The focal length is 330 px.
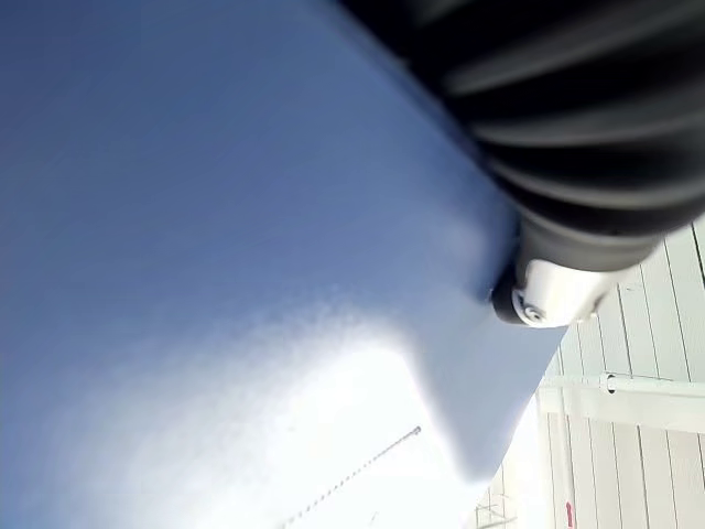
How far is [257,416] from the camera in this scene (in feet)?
0.310

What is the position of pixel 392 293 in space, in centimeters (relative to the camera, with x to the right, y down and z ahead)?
(0.9, 0.6, 10.2)

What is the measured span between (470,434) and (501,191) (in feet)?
0.338

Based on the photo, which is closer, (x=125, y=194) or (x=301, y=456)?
(x=125, y=194)

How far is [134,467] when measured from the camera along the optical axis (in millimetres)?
81

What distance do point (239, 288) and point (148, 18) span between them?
0.053m

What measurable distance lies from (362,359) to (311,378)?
1.7 cm

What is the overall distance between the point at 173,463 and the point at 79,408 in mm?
27

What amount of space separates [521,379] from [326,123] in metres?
0.127

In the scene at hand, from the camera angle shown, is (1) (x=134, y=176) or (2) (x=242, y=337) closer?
(1) (x=134, y=176)

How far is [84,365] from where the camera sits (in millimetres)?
70

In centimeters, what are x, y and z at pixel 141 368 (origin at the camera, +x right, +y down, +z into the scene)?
(-5.0, 2.1, 7.6)

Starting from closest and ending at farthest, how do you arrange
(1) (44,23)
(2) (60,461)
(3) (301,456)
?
1. (1) (44,23)
2. (2) (60,461)
3. (3) (301,456)

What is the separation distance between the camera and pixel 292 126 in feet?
0.239

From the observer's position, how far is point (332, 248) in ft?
0.288

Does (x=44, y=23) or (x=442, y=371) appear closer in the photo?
(x=44, y=23)

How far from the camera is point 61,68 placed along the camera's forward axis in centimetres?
5.3

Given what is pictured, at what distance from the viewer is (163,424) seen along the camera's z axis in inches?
3.25

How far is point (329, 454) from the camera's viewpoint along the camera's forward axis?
107 mm

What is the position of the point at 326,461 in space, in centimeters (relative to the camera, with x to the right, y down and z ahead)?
(-1.1, 5.9, 10.6)

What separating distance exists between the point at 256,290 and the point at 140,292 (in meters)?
0.024

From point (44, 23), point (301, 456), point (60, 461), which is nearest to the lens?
point (44, 23)

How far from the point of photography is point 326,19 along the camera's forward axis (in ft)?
0.230
